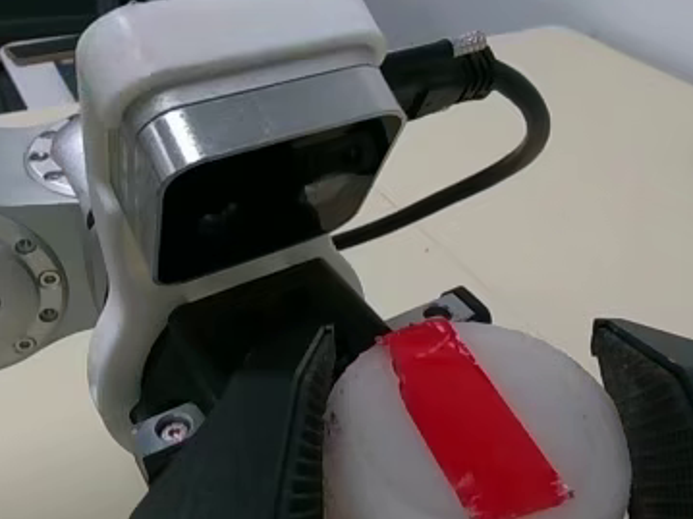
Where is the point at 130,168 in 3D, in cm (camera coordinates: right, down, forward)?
(-3.4, -1.5, 12.4)

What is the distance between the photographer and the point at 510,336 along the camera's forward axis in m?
0.100

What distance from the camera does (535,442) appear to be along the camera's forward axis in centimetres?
8.5

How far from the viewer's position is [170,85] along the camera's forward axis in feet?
0.377

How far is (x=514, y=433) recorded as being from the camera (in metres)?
0.086

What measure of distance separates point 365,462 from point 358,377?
13 millimetres

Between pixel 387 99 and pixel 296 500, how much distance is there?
0.073 meters

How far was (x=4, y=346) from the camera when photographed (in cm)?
20.9

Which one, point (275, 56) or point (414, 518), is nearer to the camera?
point (414, 518)

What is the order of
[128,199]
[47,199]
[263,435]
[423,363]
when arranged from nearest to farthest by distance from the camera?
[263,435], [423,363], [128,199], [47,199]

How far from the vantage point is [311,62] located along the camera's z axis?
0.121 m

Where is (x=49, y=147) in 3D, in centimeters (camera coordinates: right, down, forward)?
(-8.0, -3.0, 21.0)

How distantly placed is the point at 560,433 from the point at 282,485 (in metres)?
0.036

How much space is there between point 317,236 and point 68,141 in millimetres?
84

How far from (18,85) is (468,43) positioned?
98.0 cm

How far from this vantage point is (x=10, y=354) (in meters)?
0.211

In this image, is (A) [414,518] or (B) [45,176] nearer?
(A) [414,518]

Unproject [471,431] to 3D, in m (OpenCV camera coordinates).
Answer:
(0.014, 0.020, 0.086)

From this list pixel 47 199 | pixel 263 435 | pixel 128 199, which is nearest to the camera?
pixel 263 435

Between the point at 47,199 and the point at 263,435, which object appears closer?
the point at 263,435

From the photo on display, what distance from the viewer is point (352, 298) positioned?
16.5 cm

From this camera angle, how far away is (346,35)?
0.122 meters

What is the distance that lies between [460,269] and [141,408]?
32.2 centimetres
